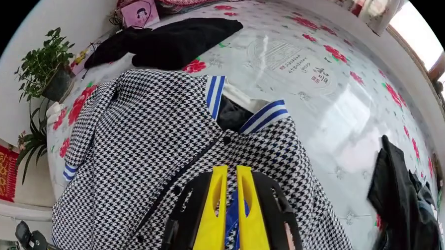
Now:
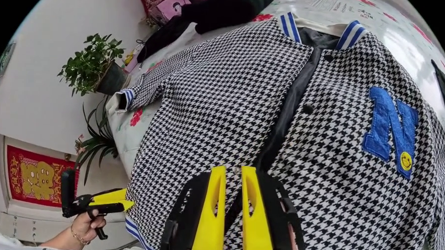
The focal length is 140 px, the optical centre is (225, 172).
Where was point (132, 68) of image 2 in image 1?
[78, 71]
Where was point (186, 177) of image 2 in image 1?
[93, 223]
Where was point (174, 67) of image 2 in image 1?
[100, 107]
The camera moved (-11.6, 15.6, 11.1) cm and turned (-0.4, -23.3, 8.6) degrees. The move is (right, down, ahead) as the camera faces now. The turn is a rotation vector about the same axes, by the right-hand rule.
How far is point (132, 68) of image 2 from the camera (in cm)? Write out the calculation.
Same point in image 1: (78, 71)
Lens distortion: too large to triangulate
Depth ≈ 58.3 cm
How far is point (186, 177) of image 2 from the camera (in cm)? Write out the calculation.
Same point in image 1: (93, 223)
Lens distortion: too large to triangulate
Depth ≈ 23.9 cm
